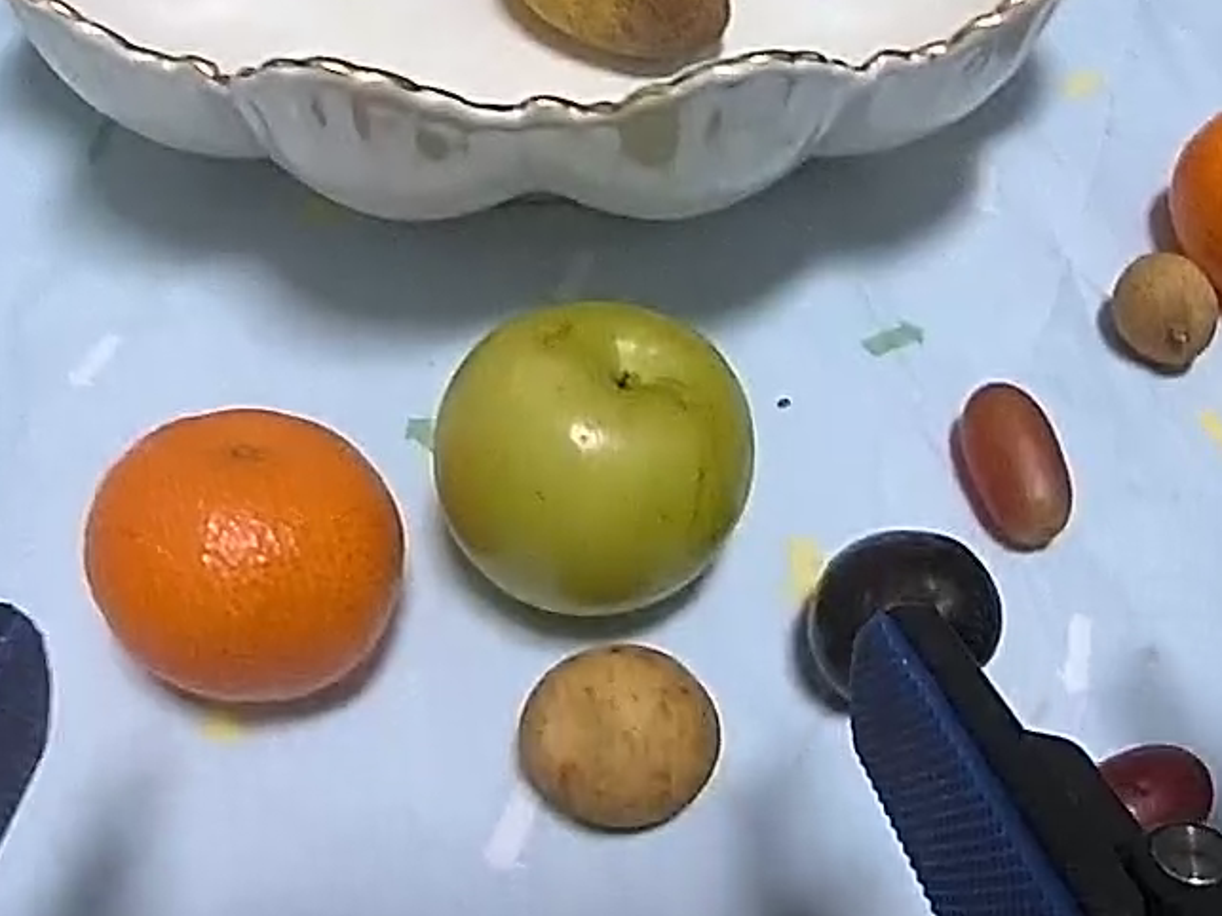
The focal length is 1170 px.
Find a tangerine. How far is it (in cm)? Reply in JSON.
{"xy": [244, 555], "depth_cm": 15.1}
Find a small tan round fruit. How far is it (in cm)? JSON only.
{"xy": [618, 736], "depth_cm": 14.6}
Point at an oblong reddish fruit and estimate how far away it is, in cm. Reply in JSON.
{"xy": [1015, 464], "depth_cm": 17.9}
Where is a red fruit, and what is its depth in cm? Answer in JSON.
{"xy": [1154, 783], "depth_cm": 13.5}
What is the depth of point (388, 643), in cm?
17.7
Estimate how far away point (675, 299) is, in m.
0.224
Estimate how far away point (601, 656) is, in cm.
15.4
